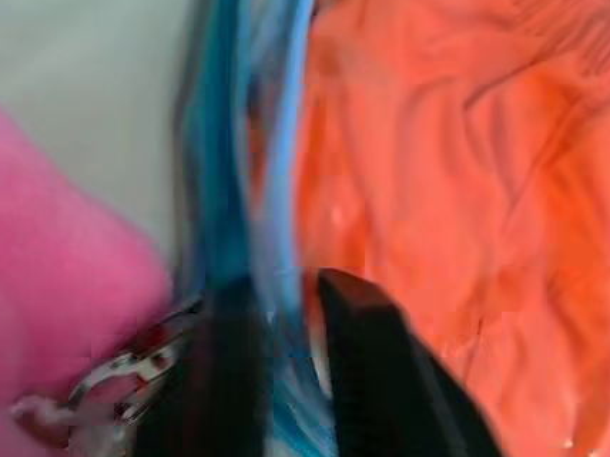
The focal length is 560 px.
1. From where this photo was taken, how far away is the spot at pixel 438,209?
Maybe 12.9 centimetres.
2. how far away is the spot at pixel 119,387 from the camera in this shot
I'd say 9.1 centimetres.
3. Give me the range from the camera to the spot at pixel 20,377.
Its depth is about 8.7 centimetres.
